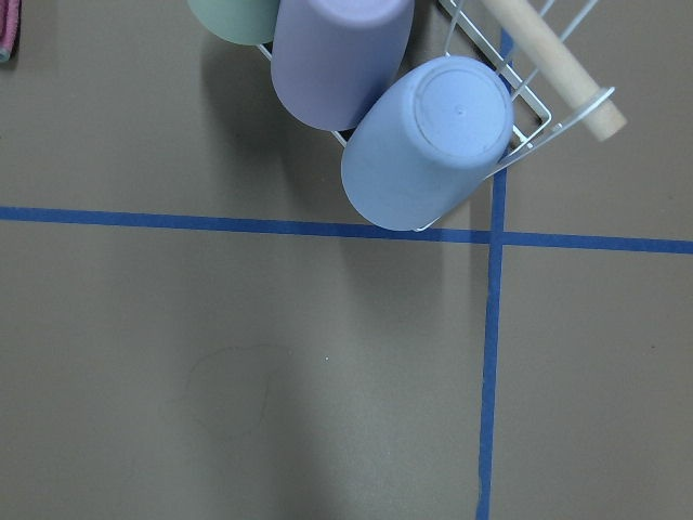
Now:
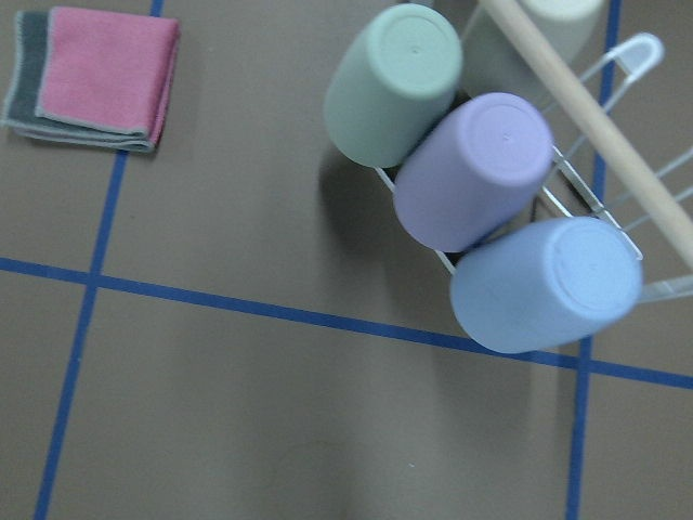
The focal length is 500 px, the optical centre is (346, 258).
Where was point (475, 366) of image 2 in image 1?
[386, 252]
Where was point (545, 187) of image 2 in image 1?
[446, 51]
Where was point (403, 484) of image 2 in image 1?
[324, 376]
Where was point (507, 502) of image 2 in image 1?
[427, 380]
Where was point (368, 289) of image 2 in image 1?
[268, 187]
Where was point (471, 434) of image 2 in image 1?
[387, 320]
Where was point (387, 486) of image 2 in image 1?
[308, 380]
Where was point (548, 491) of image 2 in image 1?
[467, 365]
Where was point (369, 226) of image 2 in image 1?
[261, 120]
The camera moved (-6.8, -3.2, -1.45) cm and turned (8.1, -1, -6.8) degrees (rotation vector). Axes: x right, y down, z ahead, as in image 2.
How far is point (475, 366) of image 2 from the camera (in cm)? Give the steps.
In image 1: (386, 252)
Lens distortion: small
Corrected for the turn = (386, 252) rotated by (-8.1, 1, 6.8) degrees = (391, 328)
Parallax in x = 391 - 475 = -84 px
Pixels from centre = 391 - 346 = 45 px
Depth = (focal length * move right - pixels from centre * move ahead) / parallax = (500 * (-6.8) - 45 * (-1.45)) / (-84) = (-3400 - (-65.25)) / (-84) = -3334.75 / (-84) = 39.7 cm
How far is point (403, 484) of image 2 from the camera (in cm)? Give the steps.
In image 1: (324, 376)
Lens distortion: small
Corrected for the turn = (324, 376) rotated by (-8.1, 1, 6.8) degrees = (313, 450)
Parallax in x = 313 - 403 = -90 px
Pixels from centre = 313 - 346 = -33 px
Depth = (focal length * move right - pixels from centre * move ahead) / parallax = (500 * (-6.8) - (-33) * (-1.45)) / (-90) = (-3400 - 47.85) / (-90) = -3447.85 / (-90) = 38.3 cm
